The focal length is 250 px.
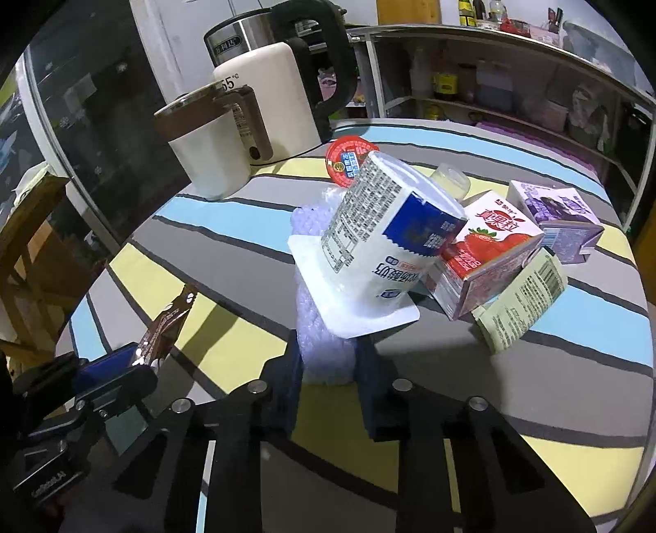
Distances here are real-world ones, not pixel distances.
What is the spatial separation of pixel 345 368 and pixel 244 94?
10.00 inches

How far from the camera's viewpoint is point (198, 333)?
0.506ft

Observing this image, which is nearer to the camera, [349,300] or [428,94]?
[349,300]

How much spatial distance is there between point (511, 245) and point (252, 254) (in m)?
0.18

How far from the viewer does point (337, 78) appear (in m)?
0.23

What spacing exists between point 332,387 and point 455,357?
64 millimetres

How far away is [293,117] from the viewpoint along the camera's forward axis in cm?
26.9

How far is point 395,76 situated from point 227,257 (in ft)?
3.38

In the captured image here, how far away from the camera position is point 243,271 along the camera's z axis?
0.18m

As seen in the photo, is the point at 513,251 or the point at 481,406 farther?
the point at 513,251

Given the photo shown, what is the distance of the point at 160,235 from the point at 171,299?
0.13 meters

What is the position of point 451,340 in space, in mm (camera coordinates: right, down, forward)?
(65, 34, 117)

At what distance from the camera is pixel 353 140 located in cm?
17.9

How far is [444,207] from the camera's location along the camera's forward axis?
0.252 ft

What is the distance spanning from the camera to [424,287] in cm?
14.0

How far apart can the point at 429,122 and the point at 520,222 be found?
26.0 cm

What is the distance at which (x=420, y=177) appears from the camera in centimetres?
8.8

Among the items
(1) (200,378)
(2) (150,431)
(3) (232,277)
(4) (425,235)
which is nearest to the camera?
(2) (150,431)

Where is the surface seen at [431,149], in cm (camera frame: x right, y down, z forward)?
(12.1, -14.4, 24.5)

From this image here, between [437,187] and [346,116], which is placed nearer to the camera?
[437,187]

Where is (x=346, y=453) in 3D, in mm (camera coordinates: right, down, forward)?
(9, 81, 94)

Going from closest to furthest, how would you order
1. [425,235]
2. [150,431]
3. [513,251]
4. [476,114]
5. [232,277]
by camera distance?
[150,431] < [425,235] < [513,251] < [232,277] < [476,114]

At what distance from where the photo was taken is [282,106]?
0.25 metres
